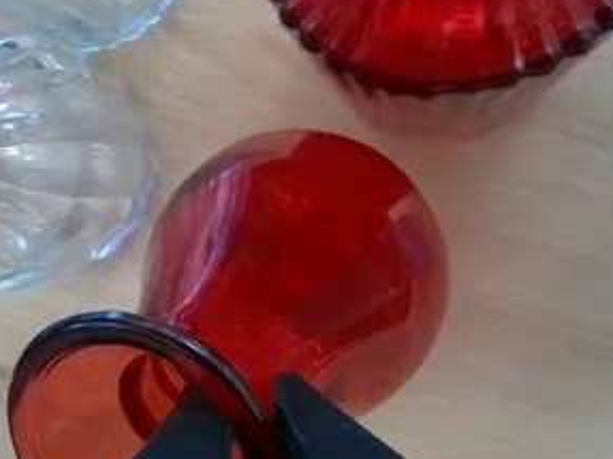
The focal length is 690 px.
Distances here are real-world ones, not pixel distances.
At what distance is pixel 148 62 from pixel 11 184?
6.4 cm

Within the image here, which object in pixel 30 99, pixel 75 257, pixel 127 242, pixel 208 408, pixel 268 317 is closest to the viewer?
pixel 208 408

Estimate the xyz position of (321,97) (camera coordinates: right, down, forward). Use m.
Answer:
(0.003, -0.036, 0.195)

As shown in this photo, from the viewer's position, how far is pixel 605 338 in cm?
18.6

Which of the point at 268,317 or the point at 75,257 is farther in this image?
the point at 75,257

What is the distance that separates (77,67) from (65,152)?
0.02 meters

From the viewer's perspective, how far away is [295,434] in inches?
3.24

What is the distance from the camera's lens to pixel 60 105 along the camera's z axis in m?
0.17

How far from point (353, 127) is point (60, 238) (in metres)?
0.08

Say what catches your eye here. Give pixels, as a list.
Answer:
- red vase [306, 255]

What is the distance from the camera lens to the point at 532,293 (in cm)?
18.9

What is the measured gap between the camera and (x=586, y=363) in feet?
0.61

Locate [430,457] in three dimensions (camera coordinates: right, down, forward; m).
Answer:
(0.033, 0.063, 0.194)

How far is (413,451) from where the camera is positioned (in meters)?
0.20

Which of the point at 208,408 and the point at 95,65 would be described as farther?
the point at 95,65

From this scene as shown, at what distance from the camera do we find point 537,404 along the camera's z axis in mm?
189

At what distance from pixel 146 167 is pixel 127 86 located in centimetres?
2.5

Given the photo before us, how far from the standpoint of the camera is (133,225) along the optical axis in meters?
0.20
